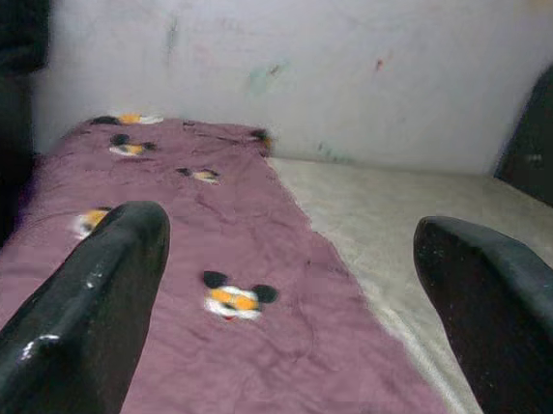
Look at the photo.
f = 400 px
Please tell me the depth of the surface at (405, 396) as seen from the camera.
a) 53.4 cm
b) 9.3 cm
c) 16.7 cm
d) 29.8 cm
a
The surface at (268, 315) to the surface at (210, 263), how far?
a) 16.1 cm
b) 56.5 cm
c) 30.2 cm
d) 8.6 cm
a
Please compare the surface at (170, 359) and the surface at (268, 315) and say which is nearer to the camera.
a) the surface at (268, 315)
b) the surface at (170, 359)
b
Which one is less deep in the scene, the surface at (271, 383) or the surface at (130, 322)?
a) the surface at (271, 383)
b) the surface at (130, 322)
b
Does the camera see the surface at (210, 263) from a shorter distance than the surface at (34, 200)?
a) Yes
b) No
a
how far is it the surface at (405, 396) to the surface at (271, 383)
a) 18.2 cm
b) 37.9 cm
a
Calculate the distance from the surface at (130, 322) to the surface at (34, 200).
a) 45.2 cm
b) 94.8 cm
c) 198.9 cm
b
